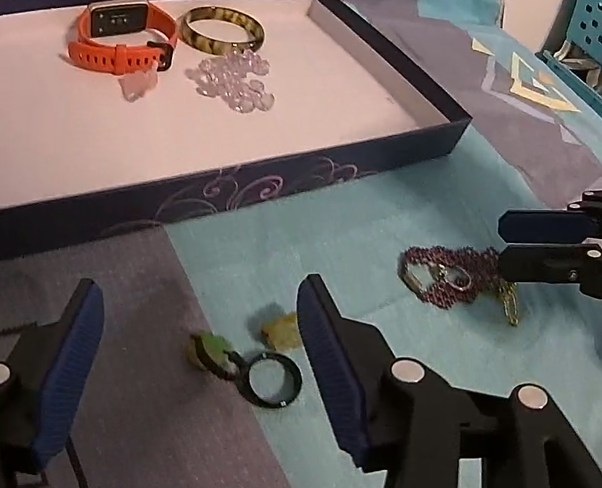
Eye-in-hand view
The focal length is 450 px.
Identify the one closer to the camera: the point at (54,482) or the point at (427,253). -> point at (54,482)
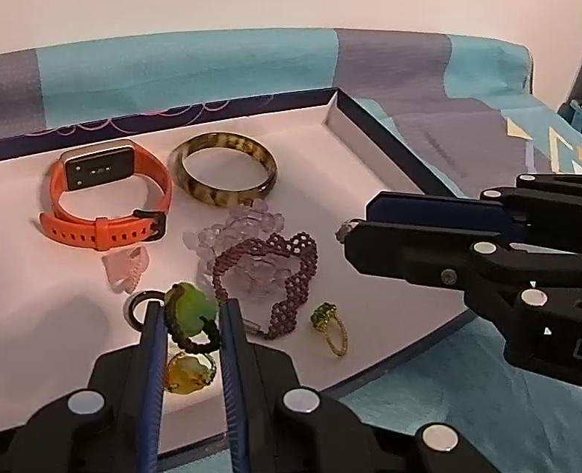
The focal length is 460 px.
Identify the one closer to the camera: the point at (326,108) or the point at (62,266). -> point at (62,266)
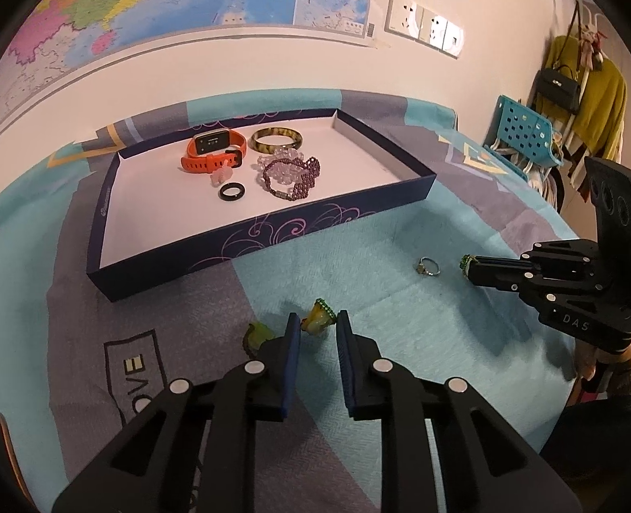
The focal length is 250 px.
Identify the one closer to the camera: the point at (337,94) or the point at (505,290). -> point at (505,290)
